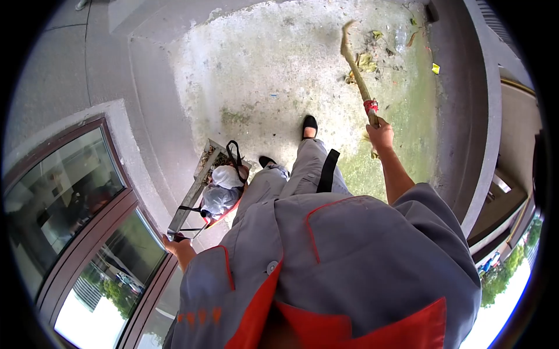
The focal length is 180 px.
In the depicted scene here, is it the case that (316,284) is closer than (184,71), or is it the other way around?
(316,284)

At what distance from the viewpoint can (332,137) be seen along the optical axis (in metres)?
1.097

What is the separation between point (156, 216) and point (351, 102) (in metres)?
1.543

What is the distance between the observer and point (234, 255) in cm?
21.1

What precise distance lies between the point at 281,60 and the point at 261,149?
59.5 centimetres

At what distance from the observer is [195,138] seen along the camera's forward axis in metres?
1.206

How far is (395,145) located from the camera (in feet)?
3.426

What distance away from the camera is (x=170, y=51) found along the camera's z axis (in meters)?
0.922

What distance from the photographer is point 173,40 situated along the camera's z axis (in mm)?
875

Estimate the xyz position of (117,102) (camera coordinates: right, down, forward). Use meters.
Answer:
(-1.017, -0.469, 0.745)

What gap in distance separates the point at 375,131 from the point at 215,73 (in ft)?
3.366

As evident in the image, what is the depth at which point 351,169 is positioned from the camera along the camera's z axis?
1.181m

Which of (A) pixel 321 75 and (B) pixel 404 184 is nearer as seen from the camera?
(B) pixel 404 184

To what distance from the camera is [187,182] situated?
1.248 m

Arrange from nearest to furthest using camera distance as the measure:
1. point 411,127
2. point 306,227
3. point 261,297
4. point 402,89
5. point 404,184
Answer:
point 261,297
point 306,227
point 404,184
point 402,89
point 411,127

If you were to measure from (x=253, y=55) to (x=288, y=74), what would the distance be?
0.831ft

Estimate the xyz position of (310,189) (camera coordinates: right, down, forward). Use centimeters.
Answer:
(7.5, 3.2, 37.1)

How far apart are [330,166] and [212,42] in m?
1.105

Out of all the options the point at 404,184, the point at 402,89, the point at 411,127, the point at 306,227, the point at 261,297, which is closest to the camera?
the point at 261,297

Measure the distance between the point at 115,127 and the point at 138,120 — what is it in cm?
18.0

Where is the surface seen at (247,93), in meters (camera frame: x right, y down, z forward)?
(-0.167, -0.511, 1.031)

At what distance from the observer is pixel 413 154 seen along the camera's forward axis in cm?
104.8
